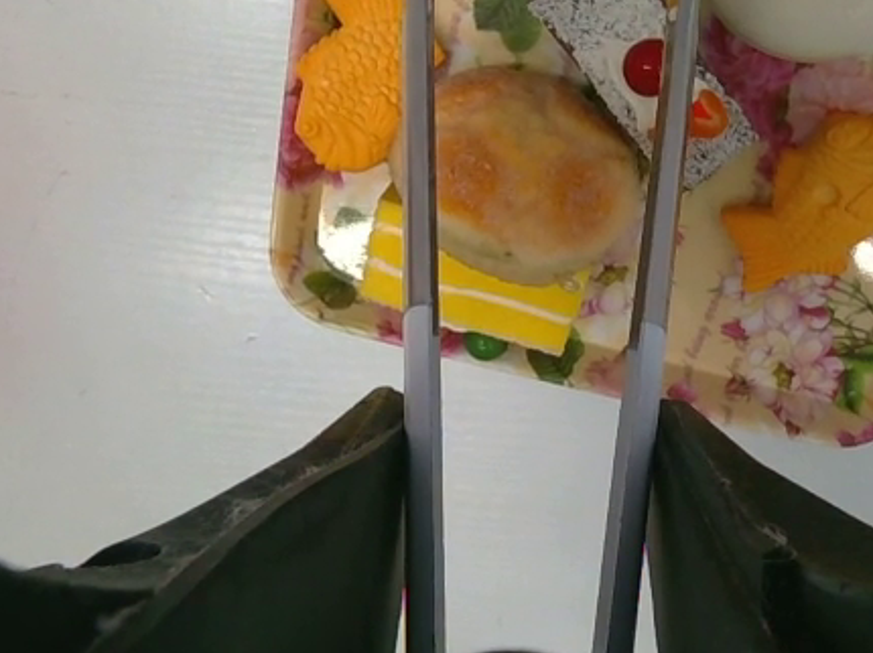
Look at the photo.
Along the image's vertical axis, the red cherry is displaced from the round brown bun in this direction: up.
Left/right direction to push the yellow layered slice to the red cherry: right.
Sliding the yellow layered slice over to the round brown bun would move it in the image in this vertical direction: up.
